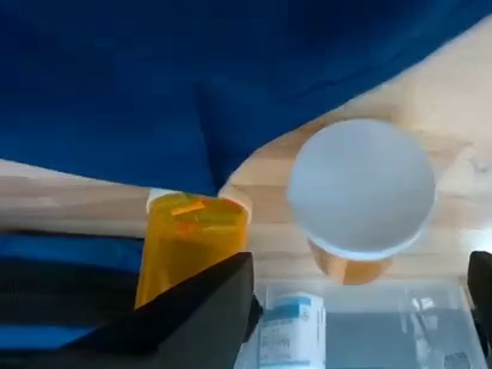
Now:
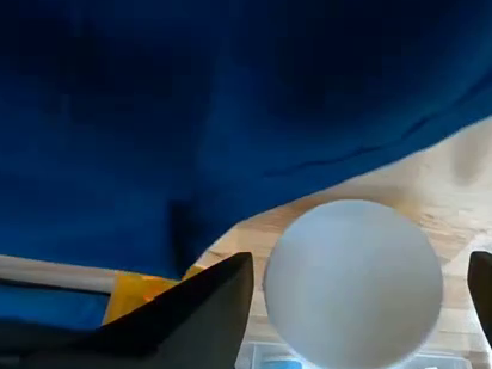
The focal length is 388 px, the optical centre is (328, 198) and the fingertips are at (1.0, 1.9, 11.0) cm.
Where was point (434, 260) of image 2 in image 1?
[430, 179]
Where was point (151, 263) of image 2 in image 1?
[191, 183]
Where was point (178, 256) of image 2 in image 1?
[213, 177]
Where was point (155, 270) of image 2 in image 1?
[195, 189]
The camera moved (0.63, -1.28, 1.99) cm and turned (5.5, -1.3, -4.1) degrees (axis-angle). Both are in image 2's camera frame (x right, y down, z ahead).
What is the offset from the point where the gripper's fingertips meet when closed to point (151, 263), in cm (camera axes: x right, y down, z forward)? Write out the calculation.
Match in image 1: (191, 183)
Lens distortion: small
With the camera's turn undone = (191, 183) rotated by (-5.5, 1.3, 4.1) degrees = (201, 211)
Parallax in y = 211 - 263 = -52 px
Pixels from centre = 211 - 198 = 13 px
Depth = (focal length * move down - pixels from centre * move ahead) / parallax = (388 * (-1.28) - 13 * 1.99) / (-52) = (-496.64 - 25.87) / (-52) = -522.51 / (-52) = 10.0 cm
Right of the camera = (x - centre x) * depth / focal length = (151 - 328) * 10.0 / 388 = -4.6 cm
Down from the camera = (y - centre y) * depth / focal length = (263 - 198) * 10.0 / 388 = 1.7 cm
Offset = (right, down, depth) - fingertips = (-4.6, 1.7, 10.0) - (1.0, 1.9, 11.0) = (-5.6, -0.2, -1.0) cm
Is that point where the fingertips would close? no
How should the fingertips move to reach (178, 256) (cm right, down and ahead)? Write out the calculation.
Match in image 1: (213, 177)
Lens distortion: small
With the camera's turn undone = (213, 177) rotated by (-5.5, 1.3, 4.1) degrees = (223, 206)
Parallax in y = 206 - 256 = -50 px
Pixels from centre = 206 - 198 = 8 px
Depth = (focal length * move down - pixels from centre * move ahead) / parallax = (388 * (-1.28) - 8 * 1.99) / (-50) = (-496.64 - 15.92) / (-50) = -512.56 / (-50) = 10.3 cm
Right of the camera = (x - centre x) * depth / focal length = (178 - 328) * 10.3 / 388 = -4.0 cm
Down from the camera = (y - centre y) * depth / focal length = (256 - 198) * 10.3 / 388 = 1.5 cm
Offset = (right, down, depth) - fingertips = (-4.0, 1.5, 10.3) - (1.0, 1.9, 11.0) = (-5.0, -0.4, -0.7) cm
Is that point where the fingertips would close? no
